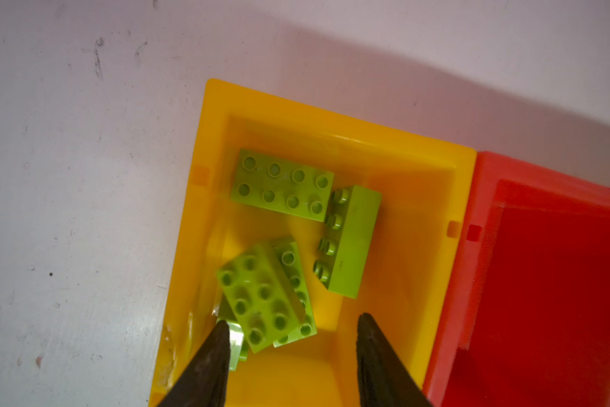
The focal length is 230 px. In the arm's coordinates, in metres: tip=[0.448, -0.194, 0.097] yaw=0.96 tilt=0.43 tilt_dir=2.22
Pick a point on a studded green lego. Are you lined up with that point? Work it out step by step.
Studded green lego: at (240, 342)
Where the gripper would land: (268, 291)
Offset right in the image ≈ -0.016 m
Offset up in the image ≈ -0.032 m
Image right, in the arm's axes = (cos(yaw), sin(yaw)) = (cos(0.96), sin(0.96)) = (0.574, 0.819)
Image up, in the arm's axes = (-sin(yaw), cos(yaw)) = (-0.819, 0.574)
Move = offset right * image right + offset up * image up = -0.016 * (0.574, 0.819) + (-0.032) * (-0.819, 0.574) = (0.017, -0.031) m
Target = tip + move = (0.448, -0.194) + (0.017, -0.031) = (0.465, -0.225) m
Length of the move = sqrt(0.017^2 + (-0.031)^2) = 0.035 m
Lined up (within 0.02 m)? 0.035 >= 0.02, so no
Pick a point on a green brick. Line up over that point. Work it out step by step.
Green brick: at (339, 265)
Where the gripper would land: (268, 291)
Offset right in the image ≈ 0.044 m
Offset up in the image ≈ 0.012 m
Image right, in the arm's axes = (cos(yaw), sin(yaw)) = (cos(0.96), sin(0.96)) = (0.574, 0.819)
Image up, in the arm's axes = (-sin(yaw), cos(yaw)) = (-0.819, 0.574)
Move = offset right * image right + offset up * image up = 0.044 * (0.574, 0.819) + 0.012 * (-0.819, 0.574) = (0.015, 0.043) m
Target = tip + move = (0.448, -0.194) + (0.015, 0.043) = (0.463, -0.151) m
Length of the move = sqrt(0.015^2 + 0.043^2) = 0.046 m
Lined up to begin with (within 0.02 m)? 0.046 >= 0.02, so no
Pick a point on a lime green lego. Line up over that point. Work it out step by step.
Lime green lego: at (283, 186)
Where the gripper would land: (268, 291)
Offset right in the image ≈ 0.012 m
Offset up in the image ≈ 0.057 m
Image right, in the arm's axes = (cos(yaw), sin(yaw)) = (cos(0.96), sin(0.96)) = (0.574, 0.819)
Image up, in the arm's axes = (-sin(yaw), cos(yaw)) = (-0.819, 0.574)
Move = offset right * image right + offset up * image up = 0.012 * (0.574, 0.819) + 0.057 * (-0.819, 0.574) = (-0.040, 0.043) m
Target = tip + move = (0.448, -0.194) + (-0.040, 0.043) = (0.408, -0.151) m
Length of the move = sqrt((-0.040)^2 + 0.043^2) = 0.059 m
Lined up to begin with (within 0.02 m)? 0.059 >= 0.02, so no
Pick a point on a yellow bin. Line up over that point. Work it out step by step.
Yellow bin: at (300, 378)
Where the gripper would land: (268, 291)
Offset right in the image ≈ 0.024 m
Offset up in the image ≈ -0.067 m
Image right, in the arm's axes = (cos(yaw), sin(yaw)) = (cos(0.96), sin(0.96)) = (0.574, 0.819)
Image up, in the arm's axes = (-sin(yaw), cos(yaw)) = (-0.819, 0.574)
Move = offset right * image right + offset up * image up = 0.024 * (0.574, 0.819) + (-0.067) * (-0.819, 0.574) = (0.069, -0.019) m
Target = tip + move = (0.448, -0.194) + (0.069, -0.019) = (0.517, -0.213) m
Length of the move = sqrt(0.069^2 + (-0.019)^2) = 0.072 m
Lined up to begin with (within 0.02 m)? 0.072 >= 0.02, so no
